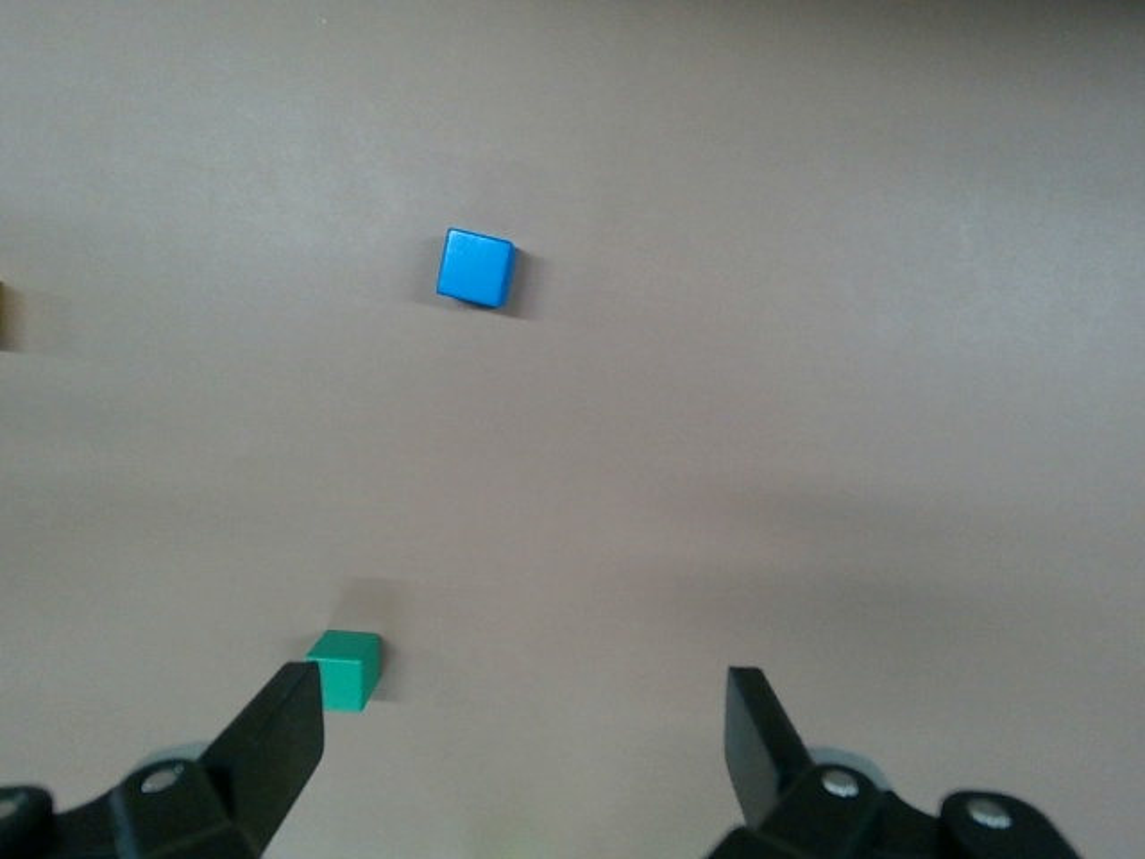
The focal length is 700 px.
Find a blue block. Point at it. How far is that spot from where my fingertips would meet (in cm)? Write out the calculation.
Where the fingertips would meet: at (531, 684), depth ≈ 16.4 cm
Blue block: at (474, 276), depth ≈ 51.9 cm
Ahead = object depth - fingertip depth = 51.9 - 16.4 = 35.5 cm
Right of the fingertips ≈ -6.6 cm
Down from the fingertips ≈ -17.6 cm
Straight-line distance = √(ahead² + right² + down²) = √(35.5² + (-6.6)² + (-17.6)²) = 40.2 cm
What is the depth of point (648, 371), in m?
0.581
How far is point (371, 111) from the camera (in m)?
0.545
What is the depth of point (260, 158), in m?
0.552
